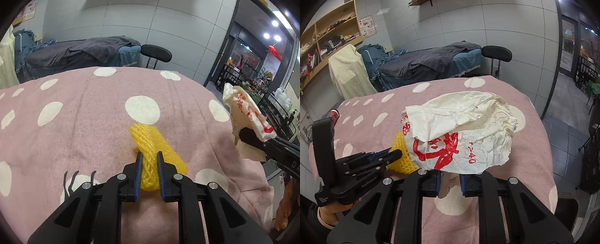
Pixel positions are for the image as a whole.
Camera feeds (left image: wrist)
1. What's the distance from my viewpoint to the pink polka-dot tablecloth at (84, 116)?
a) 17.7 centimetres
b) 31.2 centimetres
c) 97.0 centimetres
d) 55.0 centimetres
a)
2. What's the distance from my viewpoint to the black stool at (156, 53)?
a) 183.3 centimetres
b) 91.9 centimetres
b)
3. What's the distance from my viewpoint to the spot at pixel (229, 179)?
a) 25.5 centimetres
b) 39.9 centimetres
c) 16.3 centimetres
c)
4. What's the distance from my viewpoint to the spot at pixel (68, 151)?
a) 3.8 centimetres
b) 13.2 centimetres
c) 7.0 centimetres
b)
